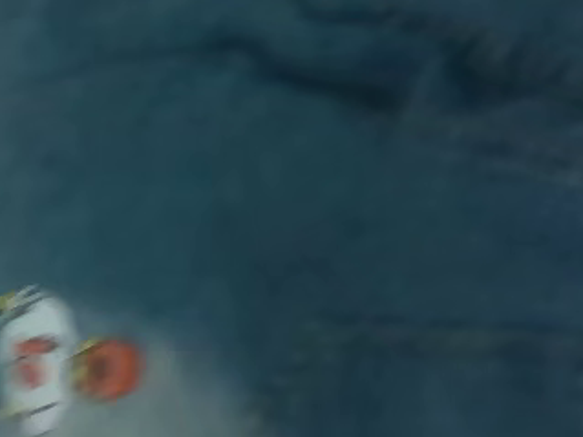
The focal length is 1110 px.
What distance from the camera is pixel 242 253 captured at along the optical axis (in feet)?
1.277

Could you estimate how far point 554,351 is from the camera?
341 mm

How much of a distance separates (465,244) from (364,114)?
5.6 centimetres

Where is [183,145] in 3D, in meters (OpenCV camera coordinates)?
(-0.039, -0.027, 0.406)

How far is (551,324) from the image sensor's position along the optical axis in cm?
34.2

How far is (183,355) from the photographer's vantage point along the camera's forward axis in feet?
1.299

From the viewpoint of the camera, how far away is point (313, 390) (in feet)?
1.216

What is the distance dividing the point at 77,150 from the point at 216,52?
0.070 meters

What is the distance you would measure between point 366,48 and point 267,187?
2.28 inches

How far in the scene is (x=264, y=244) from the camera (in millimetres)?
387

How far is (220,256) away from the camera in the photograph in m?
0.393

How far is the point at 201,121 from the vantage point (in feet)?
1.323

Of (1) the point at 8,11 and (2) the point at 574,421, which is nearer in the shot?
(2) the point at 574,421

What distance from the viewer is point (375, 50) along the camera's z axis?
1.265 ft

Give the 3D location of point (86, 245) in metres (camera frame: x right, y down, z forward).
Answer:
(-0.078, 0.011, 0.421)

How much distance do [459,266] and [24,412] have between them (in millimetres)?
183

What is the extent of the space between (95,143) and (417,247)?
0.139 metres

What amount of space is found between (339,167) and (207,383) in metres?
0.089

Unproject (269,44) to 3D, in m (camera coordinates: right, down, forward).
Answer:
(-0.008, -0.063, 0.404)
